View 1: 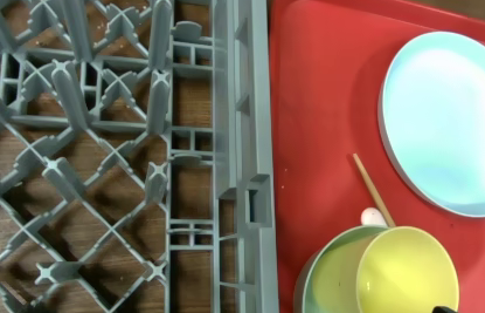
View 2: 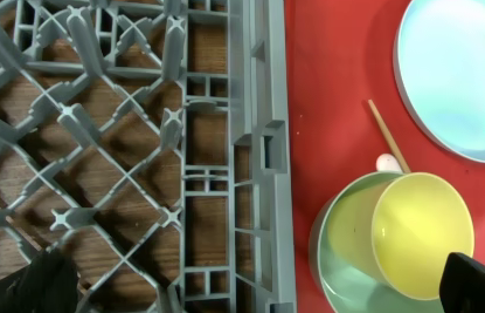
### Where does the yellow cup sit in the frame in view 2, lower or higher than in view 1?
higher

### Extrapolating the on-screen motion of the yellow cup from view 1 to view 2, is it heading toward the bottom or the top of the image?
the top

